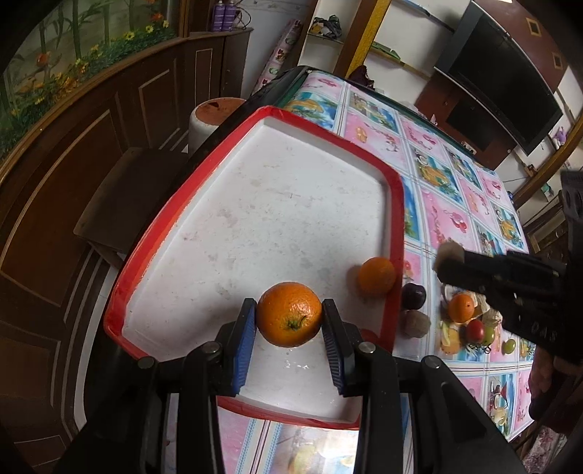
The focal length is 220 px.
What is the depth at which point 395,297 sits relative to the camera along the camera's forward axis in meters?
0.177

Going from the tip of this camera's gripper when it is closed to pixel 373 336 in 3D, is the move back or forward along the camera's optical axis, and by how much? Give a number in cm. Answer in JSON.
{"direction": "forward", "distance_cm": 2.6}

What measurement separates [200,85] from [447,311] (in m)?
1.441

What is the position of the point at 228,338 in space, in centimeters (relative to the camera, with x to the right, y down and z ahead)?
(-2.5, 3.7, 8.4)

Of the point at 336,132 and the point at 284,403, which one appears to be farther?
the point at 336,132

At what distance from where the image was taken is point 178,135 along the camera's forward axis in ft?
3.616

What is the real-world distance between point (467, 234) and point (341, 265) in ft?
0.905

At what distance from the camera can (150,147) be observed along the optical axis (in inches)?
35.17

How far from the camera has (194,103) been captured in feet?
3.436

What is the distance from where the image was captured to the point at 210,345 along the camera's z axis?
0.076 m

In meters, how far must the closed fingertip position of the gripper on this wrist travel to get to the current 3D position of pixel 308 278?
0.058

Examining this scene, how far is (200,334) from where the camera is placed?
14.2 centimetres

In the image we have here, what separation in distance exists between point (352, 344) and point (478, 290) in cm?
10.6

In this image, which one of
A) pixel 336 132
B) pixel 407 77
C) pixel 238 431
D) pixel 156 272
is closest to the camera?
pixel 238 431

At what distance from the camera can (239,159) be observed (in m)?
0.226

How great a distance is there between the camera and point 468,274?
11.6cm

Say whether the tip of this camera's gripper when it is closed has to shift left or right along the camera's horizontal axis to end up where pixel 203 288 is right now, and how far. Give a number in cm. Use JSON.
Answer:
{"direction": "left", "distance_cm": 6.4}

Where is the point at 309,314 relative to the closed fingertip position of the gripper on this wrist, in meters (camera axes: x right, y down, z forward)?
(0.009, -0.003, -0.028)

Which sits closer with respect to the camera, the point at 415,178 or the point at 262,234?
the point at 262,234

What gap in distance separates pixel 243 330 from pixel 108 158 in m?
0.946

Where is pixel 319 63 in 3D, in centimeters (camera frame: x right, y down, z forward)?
(19.9, -120.8, 111.0)

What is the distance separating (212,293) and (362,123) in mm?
390

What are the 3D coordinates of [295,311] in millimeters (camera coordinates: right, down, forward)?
(3, 30, 100)

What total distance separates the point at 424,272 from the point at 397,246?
0.062 meters

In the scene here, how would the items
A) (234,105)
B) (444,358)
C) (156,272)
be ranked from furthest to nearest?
(234,105) → (444,358) → (156,272)

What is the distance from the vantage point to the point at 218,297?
0.157 meters

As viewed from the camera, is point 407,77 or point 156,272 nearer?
point 156,272
